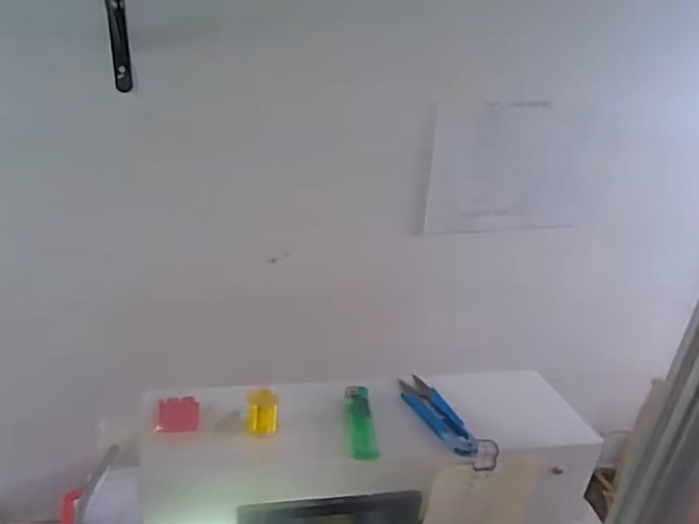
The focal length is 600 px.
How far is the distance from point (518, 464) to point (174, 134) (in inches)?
18.12

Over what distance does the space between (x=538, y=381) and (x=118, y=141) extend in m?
0.46

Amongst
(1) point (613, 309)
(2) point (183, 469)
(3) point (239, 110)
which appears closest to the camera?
(2) point (183, 469)

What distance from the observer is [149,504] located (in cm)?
39.5

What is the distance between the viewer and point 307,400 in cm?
44.5

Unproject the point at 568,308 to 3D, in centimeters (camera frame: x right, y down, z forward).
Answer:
(27.2, 6.0, 78.1)

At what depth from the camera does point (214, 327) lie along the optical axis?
709 mm

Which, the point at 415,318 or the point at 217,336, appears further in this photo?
the point at 415,318

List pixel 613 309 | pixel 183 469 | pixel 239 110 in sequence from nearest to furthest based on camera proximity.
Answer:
pixel 183 469 → pixel 239 110 → pixel 613 309

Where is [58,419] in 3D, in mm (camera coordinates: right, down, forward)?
(-356, 192, 685)

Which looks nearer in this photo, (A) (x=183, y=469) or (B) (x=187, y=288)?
(A) (x=183, y=469)

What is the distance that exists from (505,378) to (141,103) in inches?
17.06

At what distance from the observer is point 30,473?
0.69 m

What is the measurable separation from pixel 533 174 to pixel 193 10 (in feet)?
1.38

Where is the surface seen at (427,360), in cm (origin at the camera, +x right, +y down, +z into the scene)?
(10.2, 13.2, 80.3)

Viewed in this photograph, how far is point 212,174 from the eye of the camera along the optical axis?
2.205 ft

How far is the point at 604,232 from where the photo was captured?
74.7 centimetres

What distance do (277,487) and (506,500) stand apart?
180 millimetres

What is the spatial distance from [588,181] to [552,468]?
0.39 metres

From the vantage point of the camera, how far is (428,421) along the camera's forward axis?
46.5 cm

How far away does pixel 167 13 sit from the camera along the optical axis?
58.4 centimetres

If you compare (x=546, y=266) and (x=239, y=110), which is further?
(x=546, y=266)

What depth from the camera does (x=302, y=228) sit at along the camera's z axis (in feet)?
2.46
